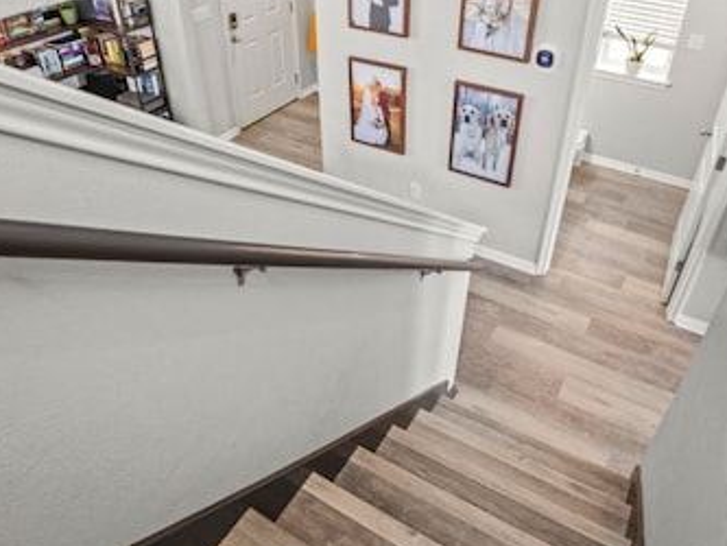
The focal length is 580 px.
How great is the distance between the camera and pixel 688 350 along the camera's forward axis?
3.92 meters

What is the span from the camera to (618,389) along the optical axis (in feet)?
12.2

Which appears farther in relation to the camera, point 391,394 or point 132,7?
point 132,7

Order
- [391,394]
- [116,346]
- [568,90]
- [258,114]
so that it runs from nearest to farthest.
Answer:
[116,346]
[391,394]
[568,90]
[258,114]

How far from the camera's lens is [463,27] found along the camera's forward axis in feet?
11.8

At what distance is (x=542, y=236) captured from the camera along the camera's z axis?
4.29 metres

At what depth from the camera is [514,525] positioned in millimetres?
2420

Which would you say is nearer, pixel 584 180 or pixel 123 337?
pixel 123 337

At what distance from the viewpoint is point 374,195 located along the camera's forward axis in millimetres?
1746

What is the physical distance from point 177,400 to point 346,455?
1247 mm

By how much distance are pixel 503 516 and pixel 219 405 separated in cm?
146

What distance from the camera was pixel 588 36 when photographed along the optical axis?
3.26 meters

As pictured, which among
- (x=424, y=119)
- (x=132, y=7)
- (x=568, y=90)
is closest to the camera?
(x=568, y=90)

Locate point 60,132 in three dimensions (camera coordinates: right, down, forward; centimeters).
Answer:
(-44, -21, 84)

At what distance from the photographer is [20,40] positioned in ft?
16.4

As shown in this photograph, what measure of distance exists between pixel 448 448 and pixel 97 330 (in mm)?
2079

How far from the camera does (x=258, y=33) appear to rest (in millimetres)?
6096

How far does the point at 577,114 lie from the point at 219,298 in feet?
9.89

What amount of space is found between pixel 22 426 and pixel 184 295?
381mm

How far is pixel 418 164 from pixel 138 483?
11.5 ft

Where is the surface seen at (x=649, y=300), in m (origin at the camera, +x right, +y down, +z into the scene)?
(2.15, 0.18, 4.34)

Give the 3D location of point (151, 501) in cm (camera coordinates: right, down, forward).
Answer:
(-50, 53, 146)

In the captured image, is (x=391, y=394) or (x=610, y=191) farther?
(x=610, y=191)
